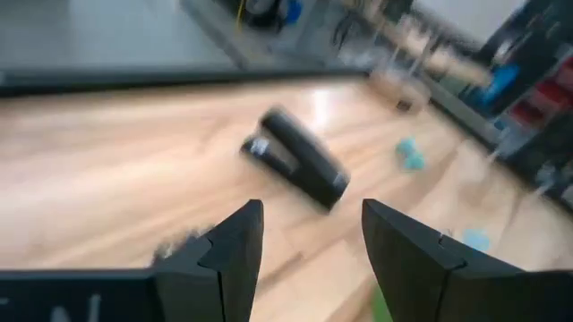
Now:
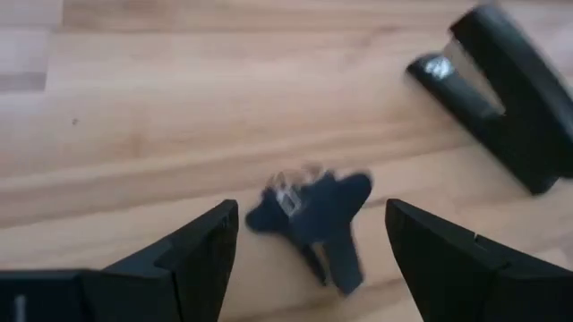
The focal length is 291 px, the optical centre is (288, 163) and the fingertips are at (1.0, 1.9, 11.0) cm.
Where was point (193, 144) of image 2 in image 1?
[91, 235]
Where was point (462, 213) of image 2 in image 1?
[288, 235]
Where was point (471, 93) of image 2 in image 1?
[282, 158]
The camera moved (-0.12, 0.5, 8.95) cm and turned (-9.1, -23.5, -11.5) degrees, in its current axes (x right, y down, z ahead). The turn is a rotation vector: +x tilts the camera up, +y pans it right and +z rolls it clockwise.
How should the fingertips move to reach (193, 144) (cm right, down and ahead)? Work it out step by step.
Same point in image 1: (91, 235)
Lens distortion: small, but the shift is too small to rely on once the turn is undone
Depth by eye: about 15.1 cm
Right of the camera = (x - centre x) * depth / focal length = (193 - 288) * 15.1 / 291 = -4.9 cm
Down from the camera = (y - centre y) * depth / focal length = (144 - 163) * 15.1 / 291 = -1.0 cm
Offset = (right, down, depth) - fingertips = (-4.9, -1.0, 15.1) - (1.0, 1.9, 11.0) = (-5.9, -2.9, 4.1) cm
Between the fingers? no
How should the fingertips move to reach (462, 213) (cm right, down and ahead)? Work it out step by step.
Same point in image 1: (288, 235)
Lens distortion: small
Corrected for the turn = (288, 235) rotated by (9.1, 23.5, 11.5) degrees = (401, 202)
Shift in x = 401 - 462 = -61 px
Pixels from centre = 401 - 288 = 113 px
Depth = (focal length * move right - pixels from centre * move ahead) / shift = (291 * (-0.12) - 113 * 8.95) / (-61) = (-34.92 - 1011.35) / (-61) = -1046.27 / (-61) = 17.2 cm
Right of the camera = (x - centre x) * depth / focal length = (462 - 288) * 17.2 / 291 = 10.3 cm
Down from the camera = (y - centre y) * depth / focal length = (213 - 163) * 17.2 / 291 = 3.0 cm
Offset = (right, down, depth) - fingertips = (10.3, 3.0, 17.2) - (1.0, 1.9, 11.0) = (9.3, 1.1, 6.2) cm
Between the fingers? no
